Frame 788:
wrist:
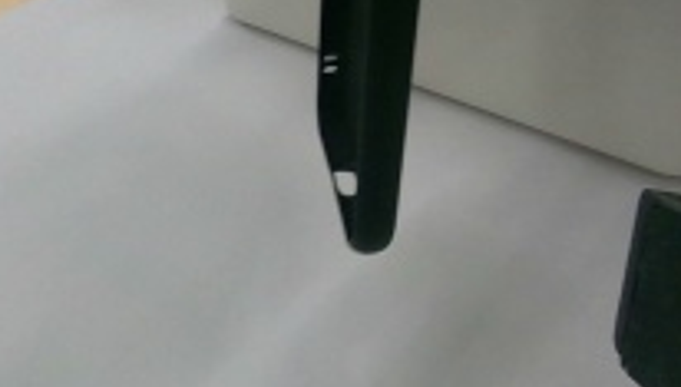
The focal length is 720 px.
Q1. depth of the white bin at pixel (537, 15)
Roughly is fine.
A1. Around 32 cm.

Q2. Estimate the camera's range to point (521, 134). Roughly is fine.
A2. About 36 cm.

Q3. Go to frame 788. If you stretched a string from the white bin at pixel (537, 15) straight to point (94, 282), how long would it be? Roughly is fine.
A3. roughly 21 cm

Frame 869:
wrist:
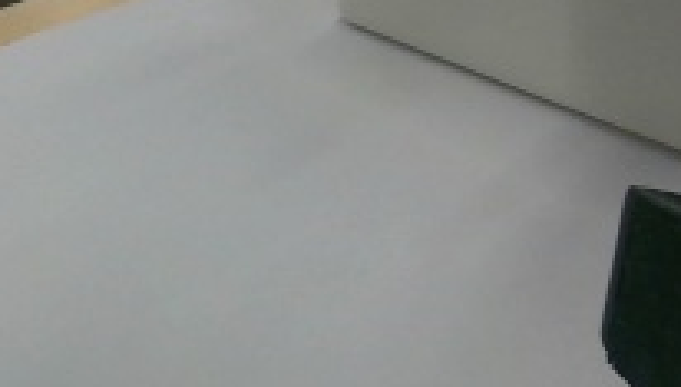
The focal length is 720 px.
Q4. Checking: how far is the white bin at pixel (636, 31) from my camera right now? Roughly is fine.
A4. Its depth is about 35 cm.

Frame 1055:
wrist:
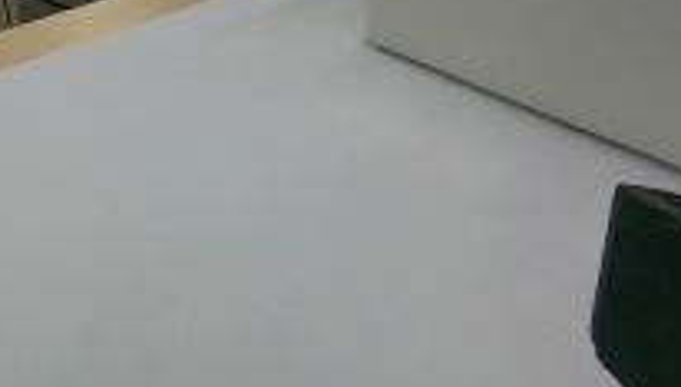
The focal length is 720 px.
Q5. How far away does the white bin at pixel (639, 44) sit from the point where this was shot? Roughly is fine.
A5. Close to 36 cm.

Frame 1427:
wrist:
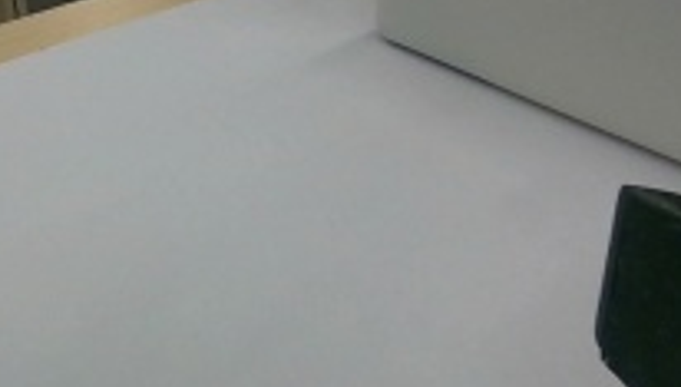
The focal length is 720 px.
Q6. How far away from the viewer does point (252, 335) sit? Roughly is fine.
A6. Approximately 26 cm.

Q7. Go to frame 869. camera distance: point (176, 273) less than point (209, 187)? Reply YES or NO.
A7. YES.

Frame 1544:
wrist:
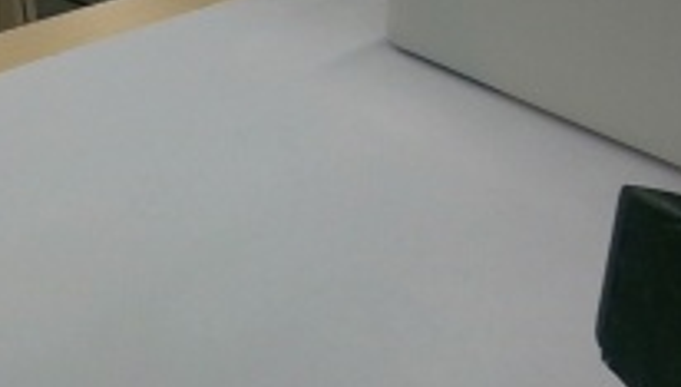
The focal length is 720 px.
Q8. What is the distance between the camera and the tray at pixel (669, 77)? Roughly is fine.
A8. Its depth is about 36 cm.

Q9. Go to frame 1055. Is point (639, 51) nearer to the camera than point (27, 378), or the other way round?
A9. Point (27, 378), I think.

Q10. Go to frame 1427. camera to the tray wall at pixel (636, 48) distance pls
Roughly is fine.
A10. Close to 36 cm.

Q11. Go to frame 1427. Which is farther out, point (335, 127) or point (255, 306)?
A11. My answer is point (335, 127).

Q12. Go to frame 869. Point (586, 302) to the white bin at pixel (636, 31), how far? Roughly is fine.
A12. About 14 cm, straight-line.

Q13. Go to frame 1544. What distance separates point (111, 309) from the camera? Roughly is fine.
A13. 27 cm, roughly.

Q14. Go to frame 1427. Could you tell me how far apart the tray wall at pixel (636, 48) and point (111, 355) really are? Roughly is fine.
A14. roughly 28 cm

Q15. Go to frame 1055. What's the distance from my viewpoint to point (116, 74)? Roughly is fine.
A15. I'd estimate 42 cm.

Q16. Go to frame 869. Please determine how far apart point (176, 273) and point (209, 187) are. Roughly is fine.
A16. Roughly 6 cm in a straight line.

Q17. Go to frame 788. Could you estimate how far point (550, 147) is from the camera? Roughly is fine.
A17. 35 cm, roughly.

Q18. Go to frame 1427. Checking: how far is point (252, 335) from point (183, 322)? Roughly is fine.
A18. Roughly 3 cm in a straight line.

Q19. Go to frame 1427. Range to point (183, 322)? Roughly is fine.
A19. The depth is 26 cm.

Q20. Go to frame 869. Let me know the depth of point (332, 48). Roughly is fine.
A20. Estimated at 44 cm.

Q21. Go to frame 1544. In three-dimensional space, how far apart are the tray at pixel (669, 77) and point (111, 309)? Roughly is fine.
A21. Somewhere around 27 cm.

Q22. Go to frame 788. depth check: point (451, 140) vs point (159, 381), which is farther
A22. Point (451, 140) is deeper.

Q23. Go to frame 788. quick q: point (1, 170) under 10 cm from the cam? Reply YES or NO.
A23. NO.

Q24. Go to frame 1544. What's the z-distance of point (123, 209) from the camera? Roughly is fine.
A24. Depth: 32 cm.

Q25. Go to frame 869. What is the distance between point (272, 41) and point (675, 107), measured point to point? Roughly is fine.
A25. Straight line: 22 cm.

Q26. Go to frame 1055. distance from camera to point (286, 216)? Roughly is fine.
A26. Maybe 33 cm.

